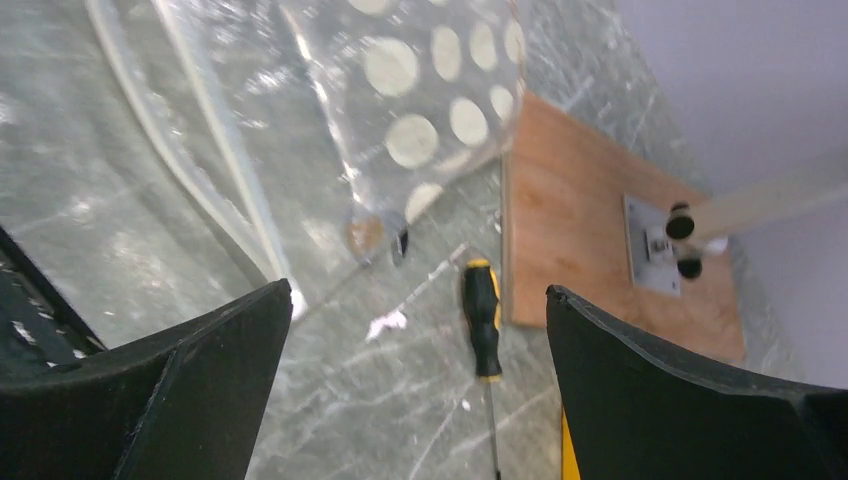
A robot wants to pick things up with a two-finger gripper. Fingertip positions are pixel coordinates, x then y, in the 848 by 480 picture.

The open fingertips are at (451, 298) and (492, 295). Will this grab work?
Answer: Yes

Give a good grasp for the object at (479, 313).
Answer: [[441, 306], [501, 321]]

